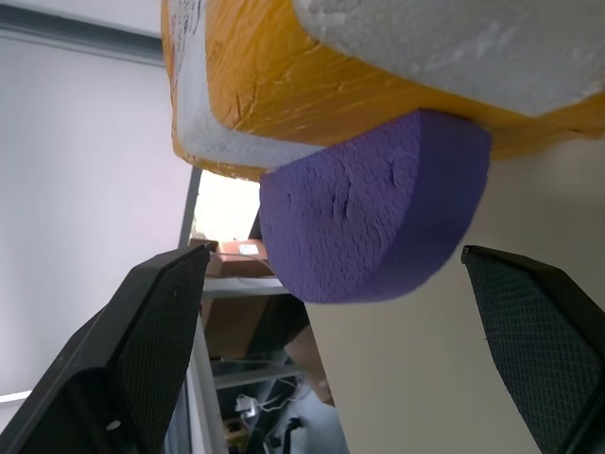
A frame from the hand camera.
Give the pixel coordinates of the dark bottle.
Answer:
No dark bottle visible
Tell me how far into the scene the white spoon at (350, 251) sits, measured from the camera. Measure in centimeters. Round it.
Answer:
Can't see any white spoon
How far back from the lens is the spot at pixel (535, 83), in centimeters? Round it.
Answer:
7 centimeters
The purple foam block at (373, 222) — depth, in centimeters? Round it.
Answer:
9 centimeters
